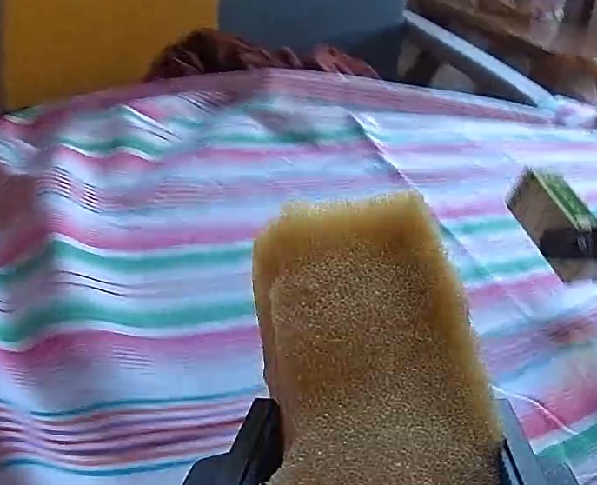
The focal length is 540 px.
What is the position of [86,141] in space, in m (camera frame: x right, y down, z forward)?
(-0.160, -0.076, 0.373)

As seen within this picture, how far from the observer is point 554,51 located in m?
0.88

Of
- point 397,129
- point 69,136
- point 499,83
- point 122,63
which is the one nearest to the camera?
point 69,136

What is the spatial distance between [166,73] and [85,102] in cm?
16.8

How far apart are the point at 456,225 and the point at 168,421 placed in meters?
0.24

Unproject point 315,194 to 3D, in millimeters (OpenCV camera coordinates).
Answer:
(11, -33, 368)

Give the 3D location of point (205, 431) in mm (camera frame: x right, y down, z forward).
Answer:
(-39, 74, 202)

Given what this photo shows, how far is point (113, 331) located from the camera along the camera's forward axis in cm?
23.7

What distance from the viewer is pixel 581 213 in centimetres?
27.9

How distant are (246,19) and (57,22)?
33.0 centimetres

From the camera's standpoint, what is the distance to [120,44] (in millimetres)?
830

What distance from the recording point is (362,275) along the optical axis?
0.11 m

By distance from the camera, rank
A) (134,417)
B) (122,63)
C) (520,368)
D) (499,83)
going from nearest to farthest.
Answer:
(134,417) < (520,368) < (499,83) < (122,63)

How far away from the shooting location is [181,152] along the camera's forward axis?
38.7 cm

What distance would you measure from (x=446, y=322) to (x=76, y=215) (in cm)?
25.6

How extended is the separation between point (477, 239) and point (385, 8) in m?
0.75

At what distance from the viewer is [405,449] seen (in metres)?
0.09

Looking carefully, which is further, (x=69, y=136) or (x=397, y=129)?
(x=397, y=129)

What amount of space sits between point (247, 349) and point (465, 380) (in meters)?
0.16

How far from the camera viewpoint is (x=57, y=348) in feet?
0.73

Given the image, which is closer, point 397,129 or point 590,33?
point 397,129

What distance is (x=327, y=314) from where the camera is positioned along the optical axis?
10.5 cm

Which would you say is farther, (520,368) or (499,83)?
(499,83)
